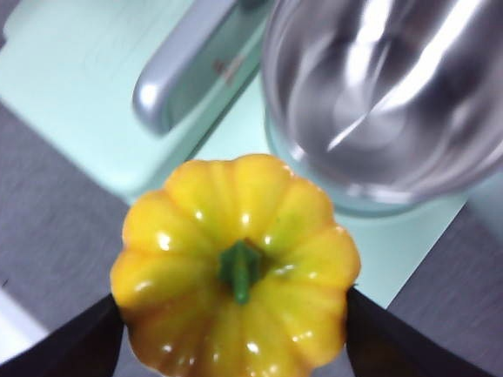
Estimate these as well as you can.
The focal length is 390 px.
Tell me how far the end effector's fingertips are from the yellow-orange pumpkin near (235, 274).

The yellow-orange pumpkin near (235, 274) lies roughly 27 mm from the fingertips.

